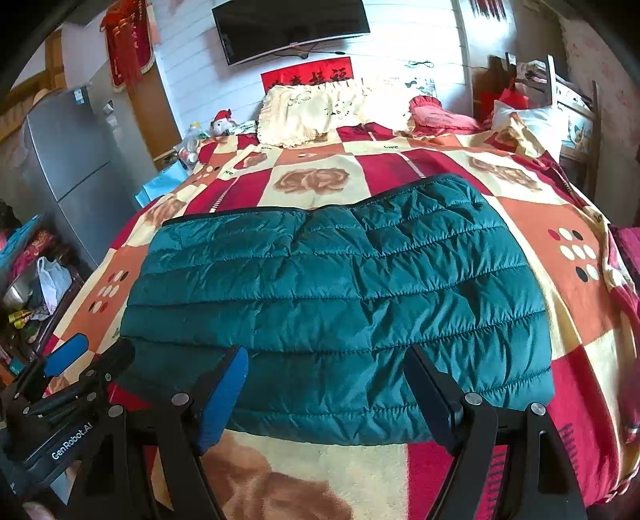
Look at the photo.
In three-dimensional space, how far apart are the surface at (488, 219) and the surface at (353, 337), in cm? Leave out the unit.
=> 17.4
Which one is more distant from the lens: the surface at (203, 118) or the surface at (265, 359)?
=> surface at (203, 118)
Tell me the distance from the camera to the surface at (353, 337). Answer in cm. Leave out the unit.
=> 16.5
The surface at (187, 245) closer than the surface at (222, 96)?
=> yes
